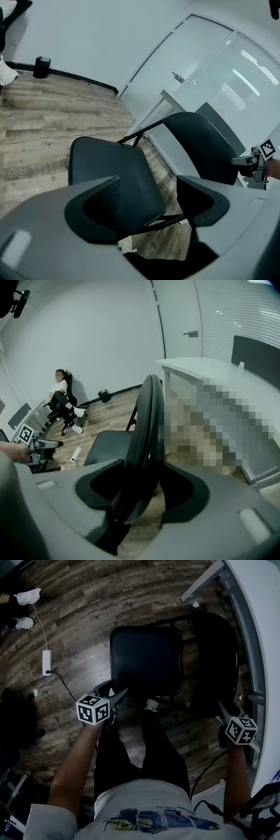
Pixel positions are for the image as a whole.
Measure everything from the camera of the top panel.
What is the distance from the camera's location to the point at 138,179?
16.16 inches

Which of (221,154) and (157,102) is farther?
(157,102)

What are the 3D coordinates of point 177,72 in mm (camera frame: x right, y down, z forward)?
(556, -1017, 1107)

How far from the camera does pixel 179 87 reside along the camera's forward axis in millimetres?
1119

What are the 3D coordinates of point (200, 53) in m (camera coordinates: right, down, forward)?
(0.871, -1.257, 0.838)

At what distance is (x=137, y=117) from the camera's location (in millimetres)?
1654

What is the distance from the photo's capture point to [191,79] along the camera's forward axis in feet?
3.31

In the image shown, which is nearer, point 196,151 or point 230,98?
point 196,151

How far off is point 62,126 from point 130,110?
1.25 metres

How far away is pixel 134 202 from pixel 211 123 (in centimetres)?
117.3

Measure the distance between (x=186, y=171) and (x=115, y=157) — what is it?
4.027 ft

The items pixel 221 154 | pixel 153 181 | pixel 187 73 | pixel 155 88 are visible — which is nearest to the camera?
pixel 221 154

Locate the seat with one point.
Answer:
(112, 173)

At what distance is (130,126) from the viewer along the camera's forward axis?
1.43 m

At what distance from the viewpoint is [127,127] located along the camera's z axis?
1373 mm

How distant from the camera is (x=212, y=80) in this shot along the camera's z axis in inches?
33.35

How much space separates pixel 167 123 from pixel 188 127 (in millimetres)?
110

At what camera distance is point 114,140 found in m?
1.04
